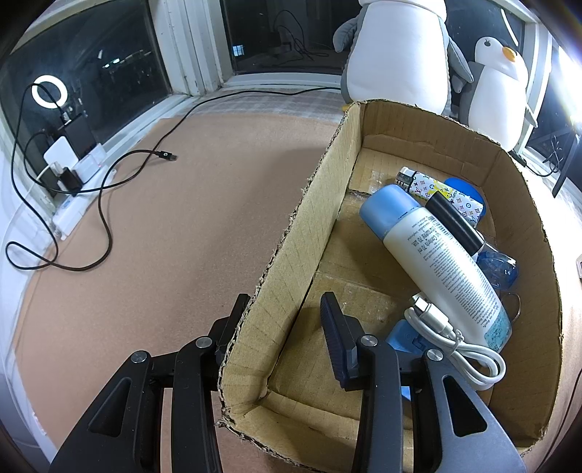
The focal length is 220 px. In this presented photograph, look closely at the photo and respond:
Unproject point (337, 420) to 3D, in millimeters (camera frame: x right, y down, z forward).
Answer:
(27, 95, 90)

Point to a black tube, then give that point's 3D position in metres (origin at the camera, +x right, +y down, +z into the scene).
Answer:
(453, 218), at (0.115, -0.017, 0.123)

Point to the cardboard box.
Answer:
(312, 203)

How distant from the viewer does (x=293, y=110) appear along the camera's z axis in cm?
30.9

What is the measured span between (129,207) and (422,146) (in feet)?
1.09

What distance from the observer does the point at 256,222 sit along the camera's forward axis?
7.03 inches

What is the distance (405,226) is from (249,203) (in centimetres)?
12.7

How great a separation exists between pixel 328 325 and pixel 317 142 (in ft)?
0.69

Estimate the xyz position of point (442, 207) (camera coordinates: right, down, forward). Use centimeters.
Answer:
(10.9, -2.4, 12.8)

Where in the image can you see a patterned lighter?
[436, 189]

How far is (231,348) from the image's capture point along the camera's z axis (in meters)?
0.07

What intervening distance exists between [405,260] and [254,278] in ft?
0.33

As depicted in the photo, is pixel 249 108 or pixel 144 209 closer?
pixel 144 209

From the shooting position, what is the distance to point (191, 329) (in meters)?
0.13

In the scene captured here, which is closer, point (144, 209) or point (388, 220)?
point (388, 220)

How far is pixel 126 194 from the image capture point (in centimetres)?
22.5

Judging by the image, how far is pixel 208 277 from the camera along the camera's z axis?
0.505ft

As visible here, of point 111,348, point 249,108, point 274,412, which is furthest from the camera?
point 249,108

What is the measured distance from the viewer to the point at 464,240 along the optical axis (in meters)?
0.12

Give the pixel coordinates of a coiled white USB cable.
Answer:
(458, 342)

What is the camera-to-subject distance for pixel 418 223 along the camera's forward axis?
0.408 feet
